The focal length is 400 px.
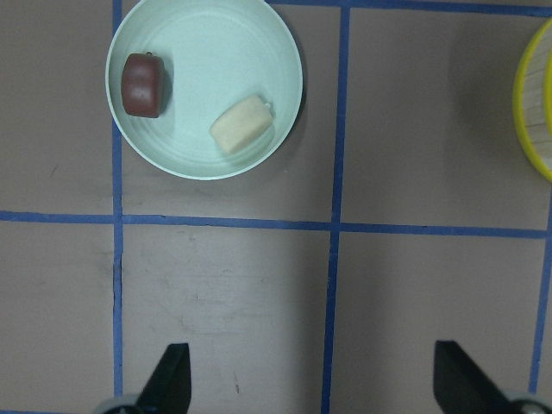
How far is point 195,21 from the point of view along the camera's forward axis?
0.416 metres

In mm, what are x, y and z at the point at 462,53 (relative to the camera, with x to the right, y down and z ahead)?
(195, -163, 424)

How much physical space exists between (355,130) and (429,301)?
21.1 cm

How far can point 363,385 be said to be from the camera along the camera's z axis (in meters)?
0.464

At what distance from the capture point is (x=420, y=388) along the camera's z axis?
1.523ft

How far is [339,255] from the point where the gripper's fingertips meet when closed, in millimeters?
292

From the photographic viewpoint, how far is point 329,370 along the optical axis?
46.2 cm

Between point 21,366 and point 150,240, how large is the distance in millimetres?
216

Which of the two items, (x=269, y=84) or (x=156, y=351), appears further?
(x=156, y=351)

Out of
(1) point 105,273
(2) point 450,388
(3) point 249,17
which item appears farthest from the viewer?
(1) point 105,273

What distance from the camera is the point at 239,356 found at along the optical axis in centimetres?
46.0

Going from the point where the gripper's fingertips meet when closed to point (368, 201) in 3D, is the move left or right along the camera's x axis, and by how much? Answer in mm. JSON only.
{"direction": "right", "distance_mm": 86}

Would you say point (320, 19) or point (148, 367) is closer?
point (320, 19)

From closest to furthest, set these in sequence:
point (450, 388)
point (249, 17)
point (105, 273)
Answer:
point (450, 388) < point (249, 17) < point (105, 273)

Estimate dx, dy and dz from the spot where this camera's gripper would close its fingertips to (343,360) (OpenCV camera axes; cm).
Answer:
(6.2, 12.0, 30.0)

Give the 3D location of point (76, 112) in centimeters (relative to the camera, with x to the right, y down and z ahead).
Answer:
(-22.0, -10.1, 43.0)

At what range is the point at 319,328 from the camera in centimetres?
45.6

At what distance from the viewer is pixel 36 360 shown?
0.459 metres

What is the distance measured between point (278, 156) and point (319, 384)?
0.876 ft

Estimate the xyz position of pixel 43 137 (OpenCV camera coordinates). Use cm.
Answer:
(-25.7, -7.5, 43.2)

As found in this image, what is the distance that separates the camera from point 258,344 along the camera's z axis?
458 mm

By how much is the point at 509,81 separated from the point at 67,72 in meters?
0.473

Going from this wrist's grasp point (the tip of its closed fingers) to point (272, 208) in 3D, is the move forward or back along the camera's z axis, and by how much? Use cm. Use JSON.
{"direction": "forward", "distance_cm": 28.1}

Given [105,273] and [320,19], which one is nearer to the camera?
[320,19]

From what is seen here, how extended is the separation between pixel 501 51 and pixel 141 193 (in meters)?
0.417

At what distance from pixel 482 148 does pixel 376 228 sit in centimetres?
14.4

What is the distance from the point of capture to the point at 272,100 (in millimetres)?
426
